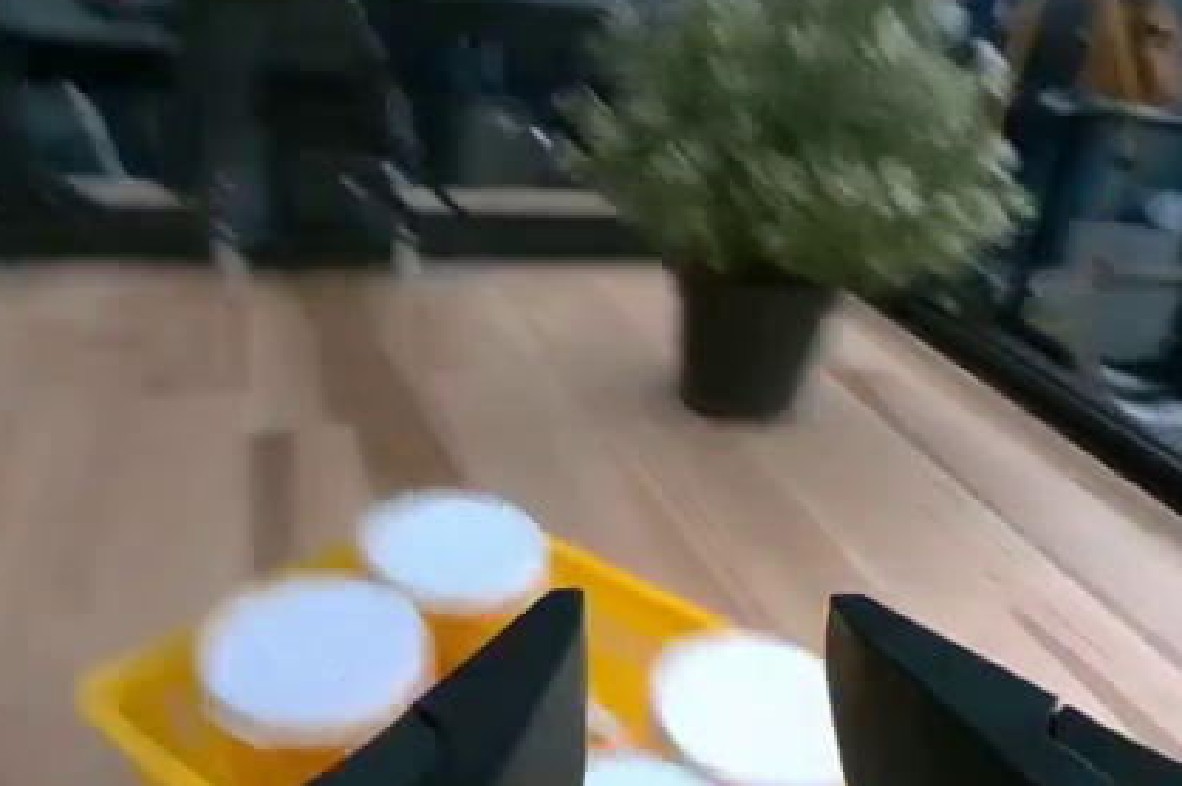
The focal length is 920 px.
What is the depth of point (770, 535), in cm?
37.7
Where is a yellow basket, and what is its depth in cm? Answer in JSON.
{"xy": [142, 705], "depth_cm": 18.8}
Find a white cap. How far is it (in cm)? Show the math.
Location: (312, 654)
Endpoints: (198, 665), (430, 656)
Size in pixels = √((430 - 198)² + (665 - 656)²) = 232 px
True size ≈ 4.5 cm
Distance from the camera = focal length × true size / size in pixels = 920 × 4.5 / 232 = 17.8 cm
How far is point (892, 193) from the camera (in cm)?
34.7
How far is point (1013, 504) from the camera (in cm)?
42.4
